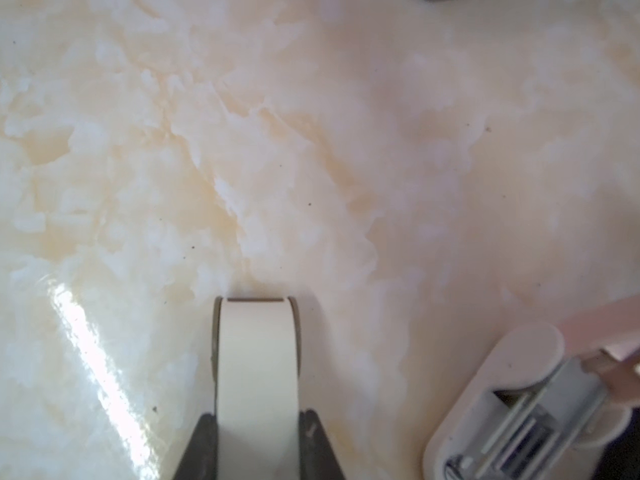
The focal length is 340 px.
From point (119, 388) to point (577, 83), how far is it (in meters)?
0.223

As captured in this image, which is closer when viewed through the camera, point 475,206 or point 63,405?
point 63,405

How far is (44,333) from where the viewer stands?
0.349ft

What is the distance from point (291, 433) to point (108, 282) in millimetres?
83

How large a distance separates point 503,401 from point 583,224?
0.261 feet

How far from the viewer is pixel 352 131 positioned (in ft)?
0.481

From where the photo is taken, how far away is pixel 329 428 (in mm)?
125

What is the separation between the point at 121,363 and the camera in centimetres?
11.1

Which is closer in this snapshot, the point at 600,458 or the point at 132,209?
the point at 132,209

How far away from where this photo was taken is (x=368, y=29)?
0.514 feet

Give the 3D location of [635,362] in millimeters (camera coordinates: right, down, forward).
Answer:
(89, 33, 119)

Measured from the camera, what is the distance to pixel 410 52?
6.26 inches

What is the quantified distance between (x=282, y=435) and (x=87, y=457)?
0.077 m

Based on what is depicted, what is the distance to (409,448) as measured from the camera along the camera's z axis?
0.130 meters

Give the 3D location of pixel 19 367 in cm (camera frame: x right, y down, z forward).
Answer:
(-10.7, 4.3, 10.3)

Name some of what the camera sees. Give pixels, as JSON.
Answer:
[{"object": "flat strip", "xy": [255, 354]}]

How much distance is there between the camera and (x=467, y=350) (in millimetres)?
141
